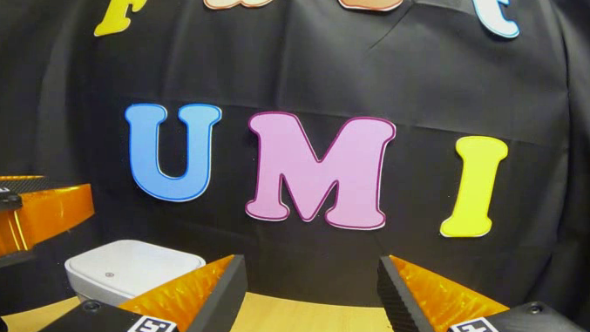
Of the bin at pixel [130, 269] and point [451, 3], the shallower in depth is the bin at pixel [130, 269].
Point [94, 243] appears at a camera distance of 72.8 cm.
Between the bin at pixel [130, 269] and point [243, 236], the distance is 37.7 cm.
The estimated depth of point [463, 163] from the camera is 64.7 cm.
